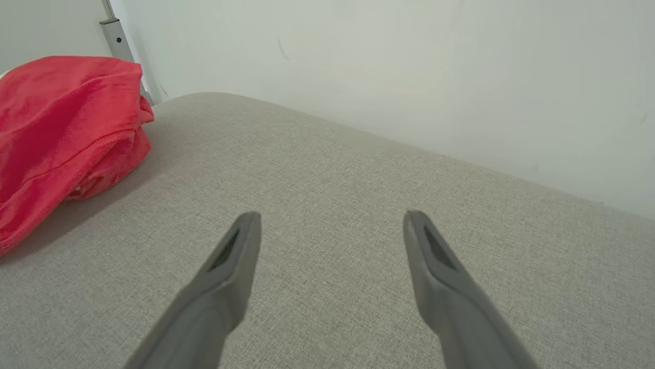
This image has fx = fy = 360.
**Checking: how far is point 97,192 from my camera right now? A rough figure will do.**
Roughly 33 centimeters from the viewpoint.

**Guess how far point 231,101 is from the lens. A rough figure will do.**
I'd estimate 52 centimeters.

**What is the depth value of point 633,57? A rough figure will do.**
About 35 centimeters.

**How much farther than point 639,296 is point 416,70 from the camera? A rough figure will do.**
28 centimeters farther.

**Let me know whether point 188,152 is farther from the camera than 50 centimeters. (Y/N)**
N

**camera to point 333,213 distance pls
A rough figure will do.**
29 centimeters, roughly.

